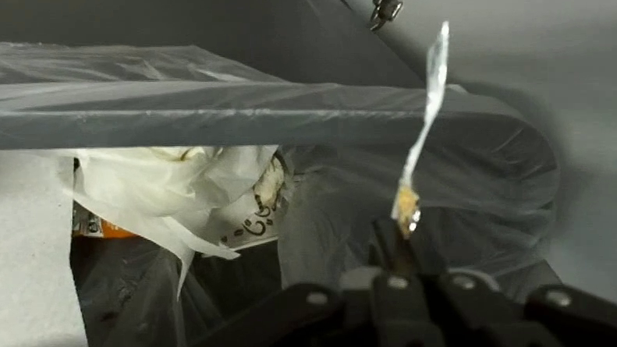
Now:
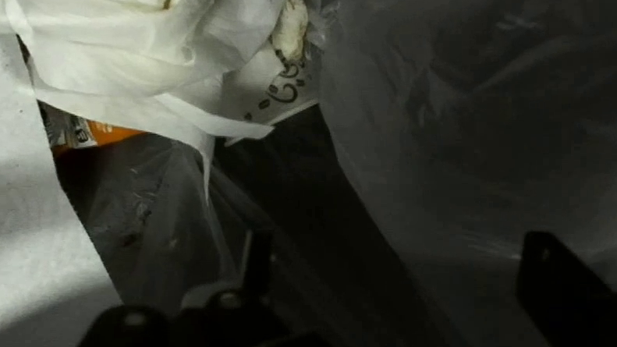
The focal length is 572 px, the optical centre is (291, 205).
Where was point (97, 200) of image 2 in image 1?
[90, 279]
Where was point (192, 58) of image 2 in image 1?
[192, 192]
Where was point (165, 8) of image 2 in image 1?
[182, 159]
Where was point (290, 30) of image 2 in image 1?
[269, 184]
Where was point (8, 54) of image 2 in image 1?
[62, 166]
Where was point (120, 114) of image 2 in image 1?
[129, 221]
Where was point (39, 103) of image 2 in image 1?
[74, 202]
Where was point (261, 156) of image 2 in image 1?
[228, 272]
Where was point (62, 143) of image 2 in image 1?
[76, 230]
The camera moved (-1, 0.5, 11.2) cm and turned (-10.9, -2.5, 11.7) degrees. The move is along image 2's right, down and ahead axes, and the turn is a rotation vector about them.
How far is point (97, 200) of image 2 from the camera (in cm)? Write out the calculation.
In image 1: (90, 279)
Lens distortion: small
Corrected for the turn = (90, 279) rotated by (10.9, 2.5, -11.7) degrees = (128, 206)
Disparity in x = 128 - 97 = 31 px
Pixels from centre = 128 - 291 = -163 px
Depth = (focal length × move right - pixels from centre × move ahead) / disparity = (572 × (-1) - (-163) × 11.2) / 31 = (-572 - (-1825.6)) / 31 = 1253.6 / 31 = 40.4 cm
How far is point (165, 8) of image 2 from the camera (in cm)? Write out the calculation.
In image 1: (182, 159)
Lens distortion: small
Corrected for the turn = (182, 159) rotated by (10.9, 2.5, -11.7) degrees = (186, 69)
Disparity in y = 69 - 8 = 61 px
Pixels from centre = 69 - 205 = -136 px
Depth = (focal length × move down - pixels from centre × move ahead) / disparity = (572 × 0.5 - (-136) × 11.2) / 61 = (286 - (-1523.2)) / 61 = 1809.2 / 61 = 29.7 cm
